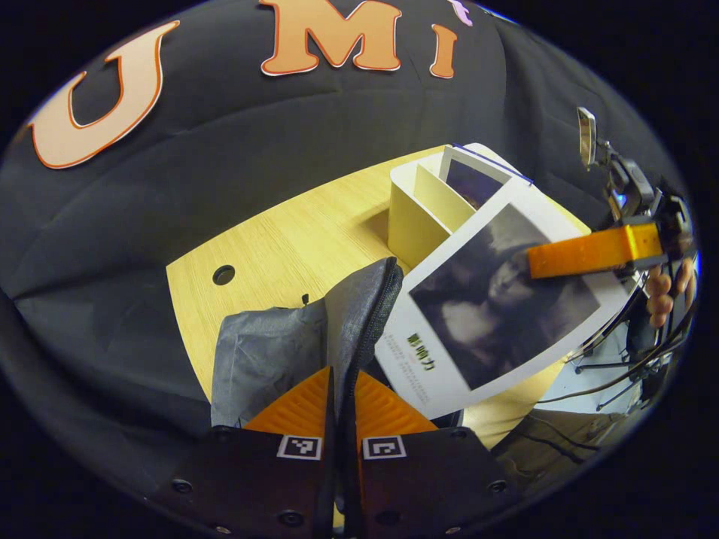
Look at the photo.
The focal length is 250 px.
Looking at point (130, 306) and point (236, 333), the one further back is point (130, 306).
Of point (354, 135) and point (323, 93), the shallower in depth is point (323, 93).
The distance from the camera to point (187, 410) is 0.495 m.
Point (236, 333) lies at a distance from point (130, 306) of about 0.452 m.
From the lens, point (501, 408) is about 0.304 m away.
A straight line from point (409, 196) to point (187, 410) would be 0.913 m long.
The estimated depth of point (409, 196) from the camera is 0.360 m.
